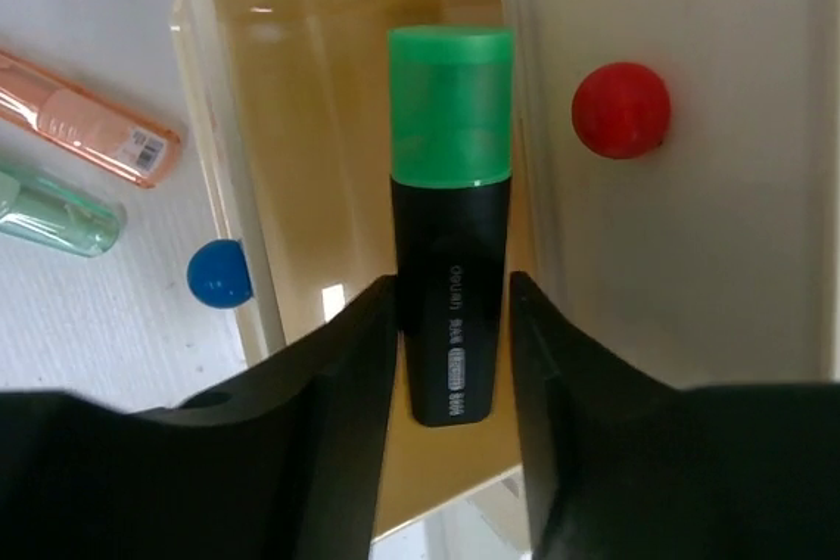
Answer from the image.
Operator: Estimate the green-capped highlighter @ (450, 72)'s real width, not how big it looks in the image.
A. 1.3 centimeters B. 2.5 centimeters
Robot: B
